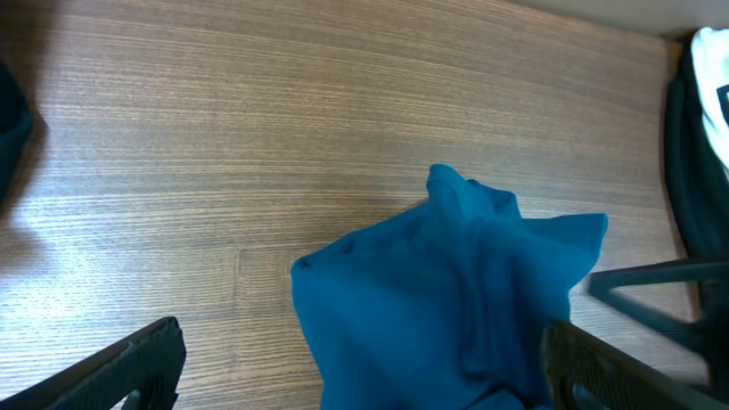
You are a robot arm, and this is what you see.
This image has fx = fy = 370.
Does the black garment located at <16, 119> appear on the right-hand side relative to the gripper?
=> No
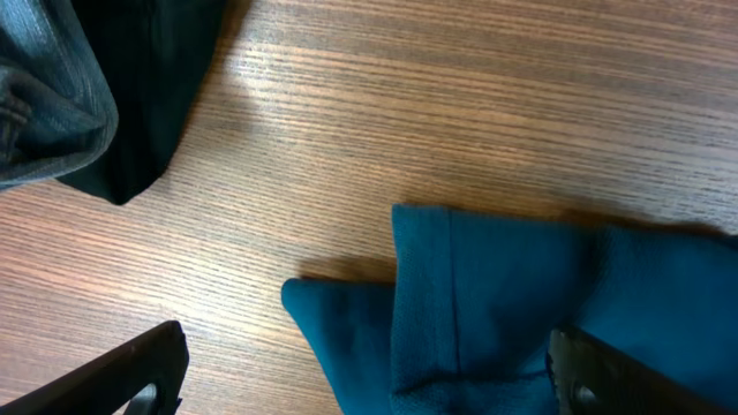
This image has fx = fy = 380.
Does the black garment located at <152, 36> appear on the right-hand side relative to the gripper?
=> No
